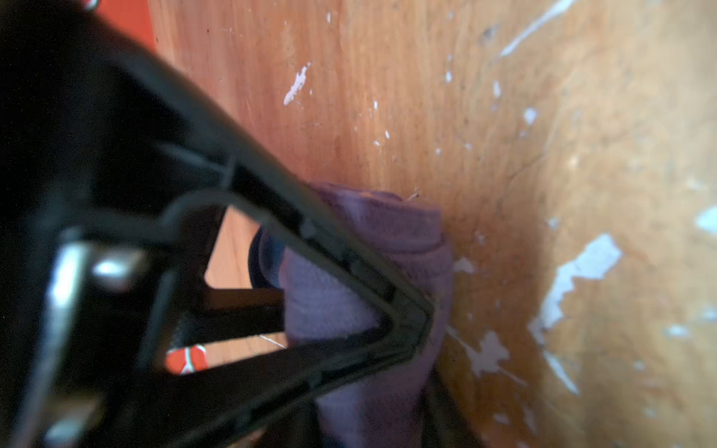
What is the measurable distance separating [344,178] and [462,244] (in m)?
0.062

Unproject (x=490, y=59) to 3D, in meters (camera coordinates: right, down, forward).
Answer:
(0.034, -0.040, 0.069)

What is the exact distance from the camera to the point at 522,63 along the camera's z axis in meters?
0.064

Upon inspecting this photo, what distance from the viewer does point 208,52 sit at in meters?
0.235

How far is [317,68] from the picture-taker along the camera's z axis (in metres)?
0.123

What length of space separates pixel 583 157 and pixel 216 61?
0.275 metres

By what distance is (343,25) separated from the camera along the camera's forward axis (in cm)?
10.7

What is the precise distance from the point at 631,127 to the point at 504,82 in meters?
0.029

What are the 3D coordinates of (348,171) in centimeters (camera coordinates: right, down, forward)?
(-0.7, -1.9, 11.7)

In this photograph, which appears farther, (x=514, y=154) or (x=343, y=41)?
(x=343, y=41)

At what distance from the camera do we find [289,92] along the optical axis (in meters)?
0.145

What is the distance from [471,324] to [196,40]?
33.8 centimetres

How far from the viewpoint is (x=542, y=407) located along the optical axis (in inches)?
2.83

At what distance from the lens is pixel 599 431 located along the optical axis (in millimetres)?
63

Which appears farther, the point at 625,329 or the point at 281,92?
the point at 281,92

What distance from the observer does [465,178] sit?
7.9cm
